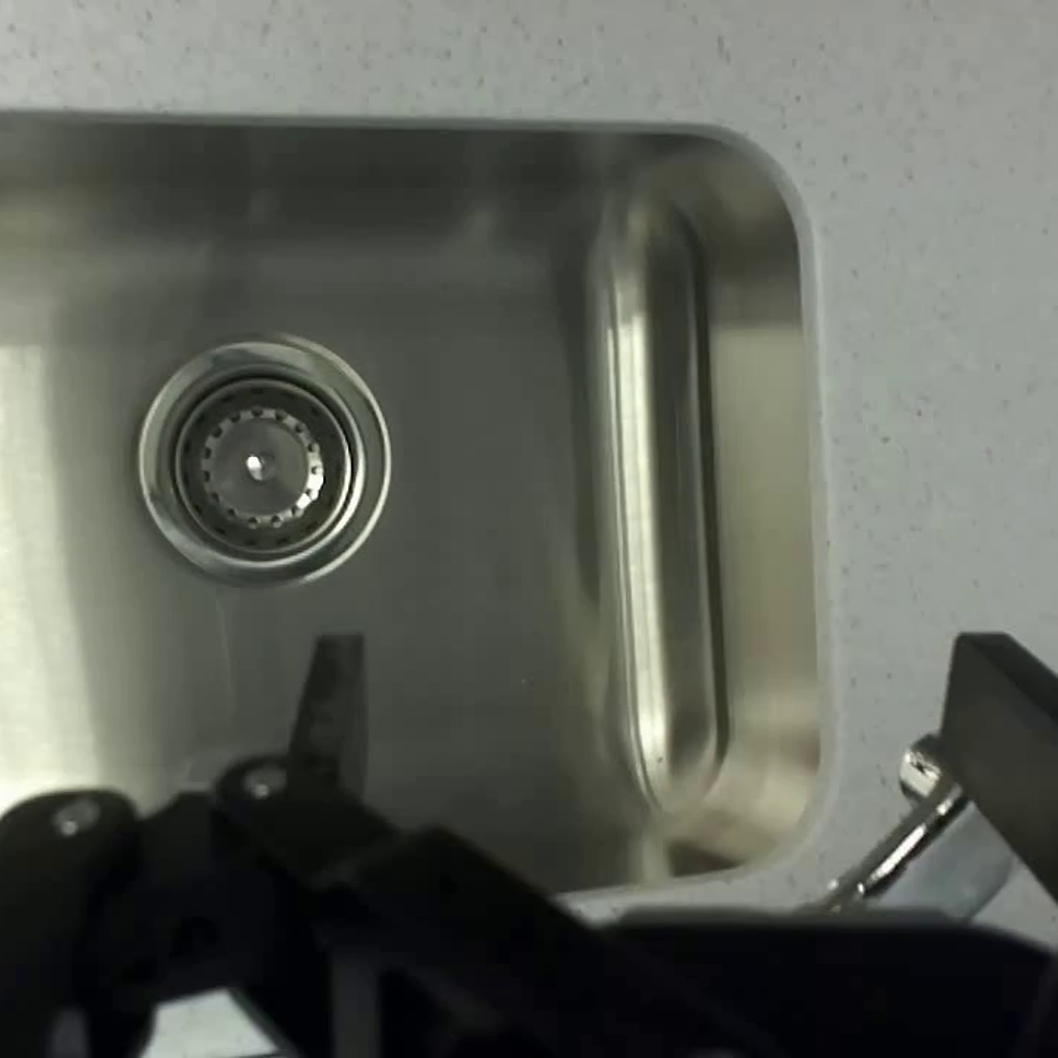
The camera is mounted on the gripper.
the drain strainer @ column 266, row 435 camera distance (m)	0.516
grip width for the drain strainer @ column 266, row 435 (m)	0.115
